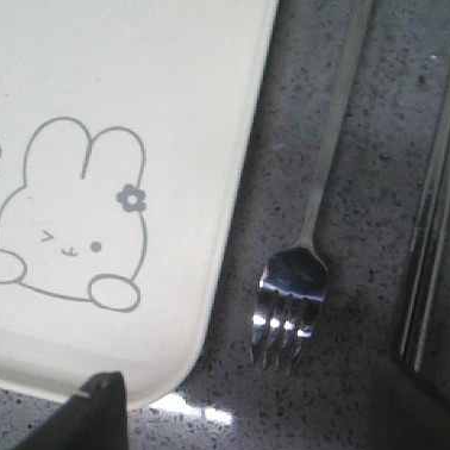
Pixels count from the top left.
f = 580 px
Which way should the wrist camera pan, left or right, to bring the fork at (x=295, y=276) to the middle of the image? right
Is there more horizontal room between the fork at (x=295, y=276) and the right edge of the photo than between it and the left edge? no
